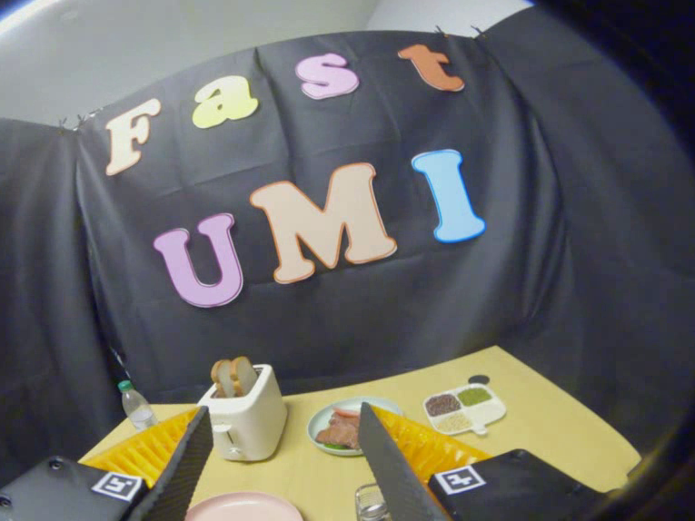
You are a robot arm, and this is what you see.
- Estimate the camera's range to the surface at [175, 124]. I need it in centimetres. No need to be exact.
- Its depth is about 86 centimetres.
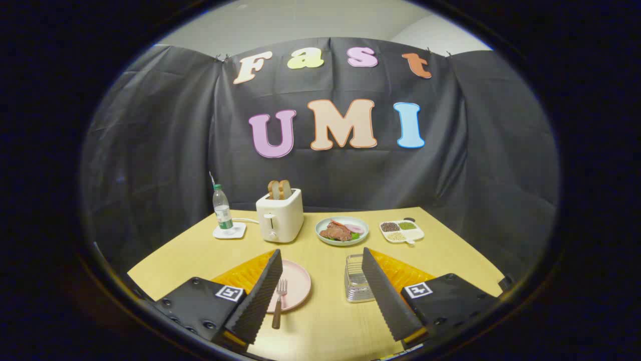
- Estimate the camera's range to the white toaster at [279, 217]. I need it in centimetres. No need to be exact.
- Its depth is about 52 centimetres.
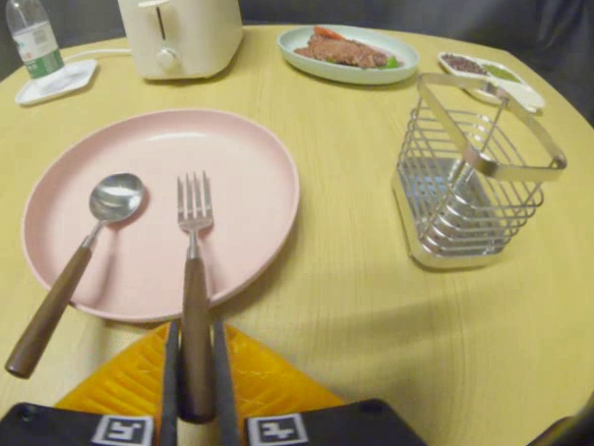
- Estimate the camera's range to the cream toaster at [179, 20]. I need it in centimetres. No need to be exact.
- Its depth is about 30 centimetres.
